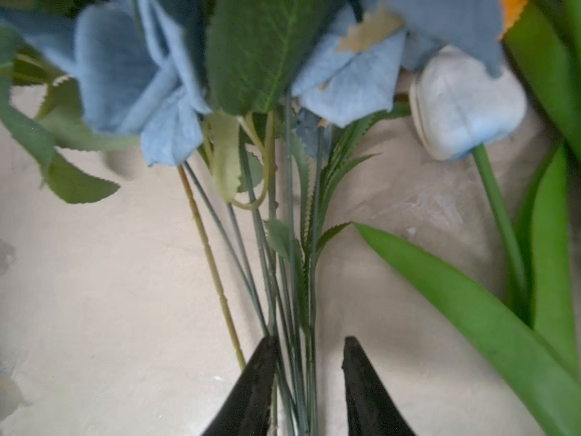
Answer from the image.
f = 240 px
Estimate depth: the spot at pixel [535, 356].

79mm

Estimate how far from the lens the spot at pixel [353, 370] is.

77mm

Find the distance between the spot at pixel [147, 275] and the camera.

152mm

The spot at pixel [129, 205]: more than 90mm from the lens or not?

yes

